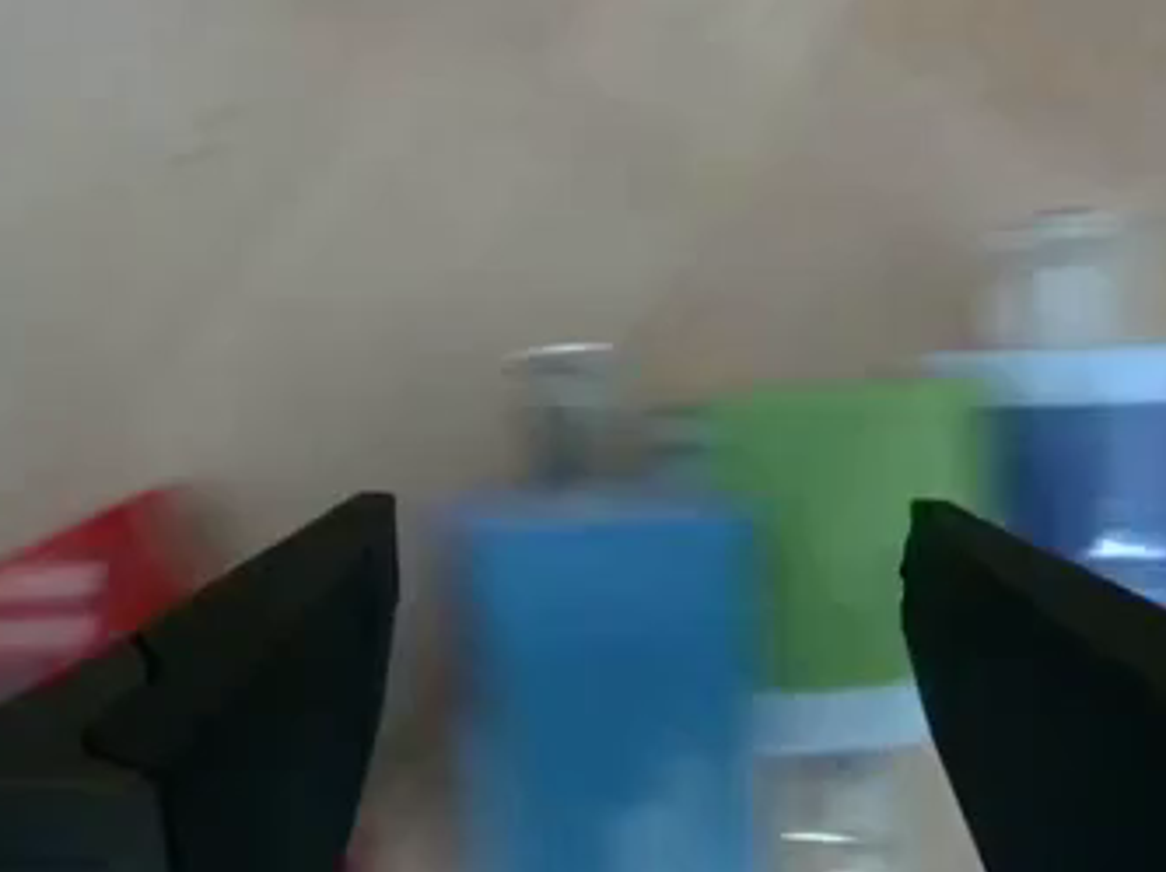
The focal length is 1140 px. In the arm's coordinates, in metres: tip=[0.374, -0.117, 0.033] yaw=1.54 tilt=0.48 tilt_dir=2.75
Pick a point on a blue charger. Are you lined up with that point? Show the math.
Blue charger: pixel (600, 723)
Going straight down, the gripper lands at: (643, 544)
Offset right in the picture ≈ -0.006 m
Offset up in the picture ≈ -0.016 m
Picture right, in the arm's axes = (cos(yaw), sin(yaw)) = (cos(1.54), sin(1.54)) = (0.031, 1.000)
Picture up, in the arm's axes = (-sin(yaw), cos(yaw)) = (-1.000, 0.031)
Move = offset right · picture right + offset up · picture up = -0.006 · (0.031, 1.000) + (-0.016) · (-1.000, 0.031) = (0.016, -0.006) m
Goal = tip + move = (0.374, -0.117) + (0.016, -0.006) = (0.390, -0.123) m
Distance to move = √(0.016² + (-0.006)²) = 0.017 m
Lined up (within 0.02 m)? 0.017 < 0.02, so yes
